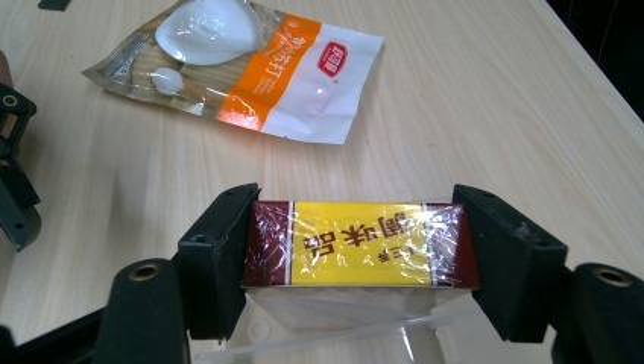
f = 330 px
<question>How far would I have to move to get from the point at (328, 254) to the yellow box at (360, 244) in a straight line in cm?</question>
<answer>That's roughly 0.8 centimeters.</answer>
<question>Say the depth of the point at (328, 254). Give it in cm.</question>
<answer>The point at (328, 254) sits about 7.5 centimeters away.</answer>
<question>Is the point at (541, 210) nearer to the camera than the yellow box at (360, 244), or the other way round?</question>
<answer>Should be the yellow box at (360, 244).</answer>
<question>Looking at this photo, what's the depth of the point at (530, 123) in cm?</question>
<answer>It's 29.0 centimeters away.</answer>
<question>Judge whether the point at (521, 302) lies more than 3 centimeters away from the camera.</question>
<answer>yes</answer>
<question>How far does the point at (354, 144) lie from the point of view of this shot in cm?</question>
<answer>Estimated at 26.2 centimeters.</answer>
